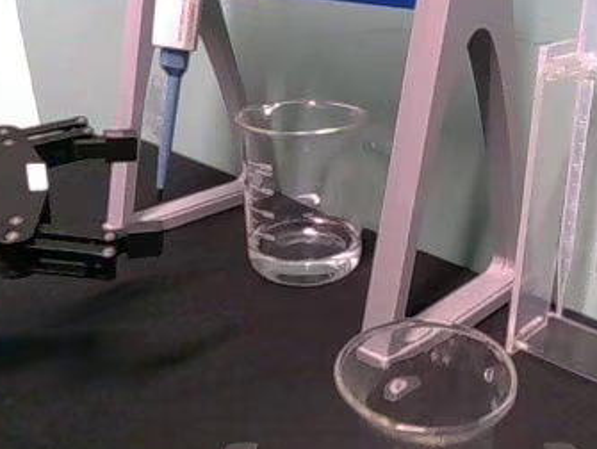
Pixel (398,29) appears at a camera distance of 0.514m.
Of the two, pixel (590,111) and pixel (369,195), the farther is pixel (369,195).
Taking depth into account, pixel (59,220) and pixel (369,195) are 0.276m apart.
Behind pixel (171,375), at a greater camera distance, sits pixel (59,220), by 0.224m.
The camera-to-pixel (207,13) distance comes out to 0.561m.
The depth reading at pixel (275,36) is 0.620m.
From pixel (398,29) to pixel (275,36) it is 0.142m.
